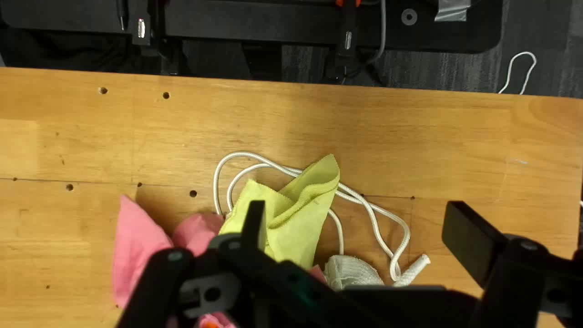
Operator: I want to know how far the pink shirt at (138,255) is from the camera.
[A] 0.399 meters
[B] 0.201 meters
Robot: [A]
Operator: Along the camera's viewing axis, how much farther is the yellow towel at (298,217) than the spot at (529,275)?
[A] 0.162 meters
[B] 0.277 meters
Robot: [B]
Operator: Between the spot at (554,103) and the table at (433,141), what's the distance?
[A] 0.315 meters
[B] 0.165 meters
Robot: [B]
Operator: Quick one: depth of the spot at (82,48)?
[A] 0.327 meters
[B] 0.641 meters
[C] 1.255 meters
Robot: [C]
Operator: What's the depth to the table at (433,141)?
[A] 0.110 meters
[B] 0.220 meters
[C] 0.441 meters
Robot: [C]
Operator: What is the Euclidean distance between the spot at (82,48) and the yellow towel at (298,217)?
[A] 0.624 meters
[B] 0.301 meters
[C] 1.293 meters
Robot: [C]
